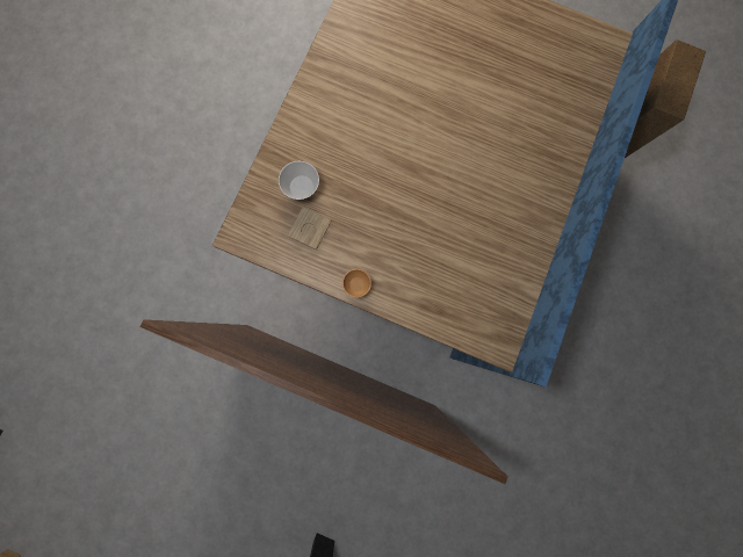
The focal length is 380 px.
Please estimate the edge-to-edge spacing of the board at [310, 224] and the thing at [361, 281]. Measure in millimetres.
119 millimeters
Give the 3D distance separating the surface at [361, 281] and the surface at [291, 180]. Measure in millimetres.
371 millimeters
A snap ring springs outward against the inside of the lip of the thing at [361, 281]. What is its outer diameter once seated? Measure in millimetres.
76 millimeters
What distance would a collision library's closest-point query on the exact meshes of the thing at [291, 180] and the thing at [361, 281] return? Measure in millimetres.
241 millimeters
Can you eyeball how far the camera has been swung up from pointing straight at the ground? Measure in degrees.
8 deg
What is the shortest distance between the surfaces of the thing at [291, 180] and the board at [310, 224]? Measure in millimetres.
22 millimeters
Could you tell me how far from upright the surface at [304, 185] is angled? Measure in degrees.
89 deg
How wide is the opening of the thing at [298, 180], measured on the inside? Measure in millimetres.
111 millimeters
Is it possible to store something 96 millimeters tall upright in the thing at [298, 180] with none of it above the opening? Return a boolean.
False
